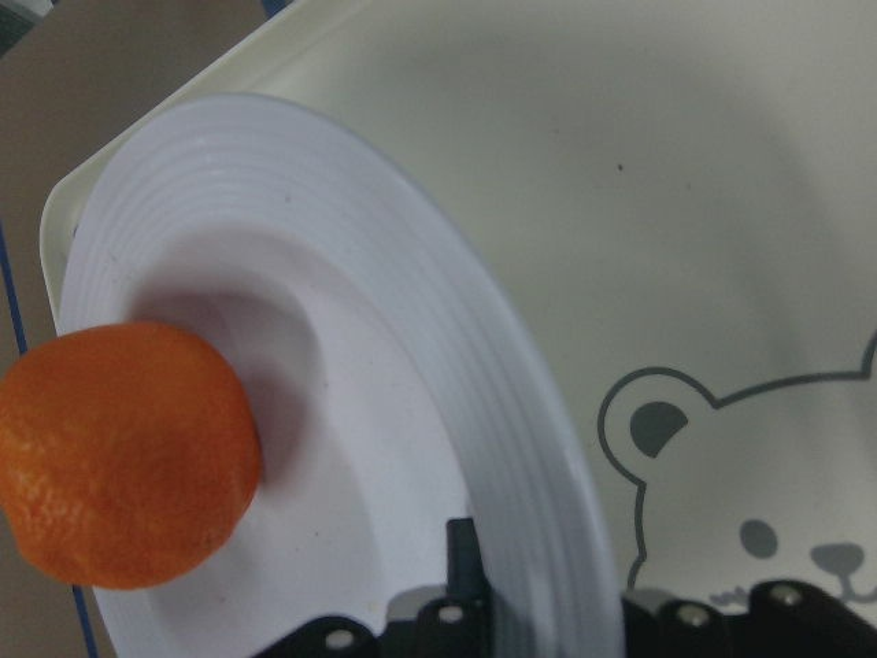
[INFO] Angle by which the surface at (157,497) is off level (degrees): 76 degrees
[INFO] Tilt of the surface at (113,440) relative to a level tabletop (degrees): 66 degrees
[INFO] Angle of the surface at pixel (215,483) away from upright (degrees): 5 degrees
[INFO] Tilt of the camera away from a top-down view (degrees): 32 degrees
